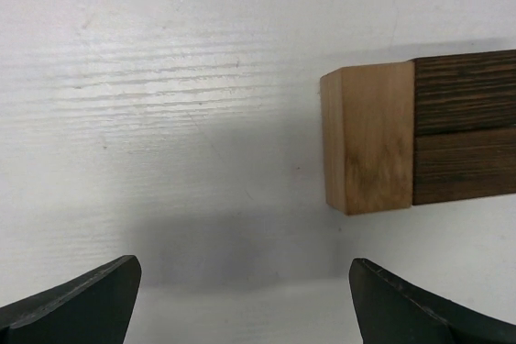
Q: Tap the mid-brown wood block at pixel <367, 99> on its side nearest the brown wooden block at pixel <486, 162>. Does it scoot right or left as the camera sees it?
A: left
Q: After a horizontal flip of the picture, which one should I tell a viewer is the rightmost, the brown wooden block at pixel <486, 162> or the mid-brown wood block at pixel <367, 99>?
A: the mid-brown wood block
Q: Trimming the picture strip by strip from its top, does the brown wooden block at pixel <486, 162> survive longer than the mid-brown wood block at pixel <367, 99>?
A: yes
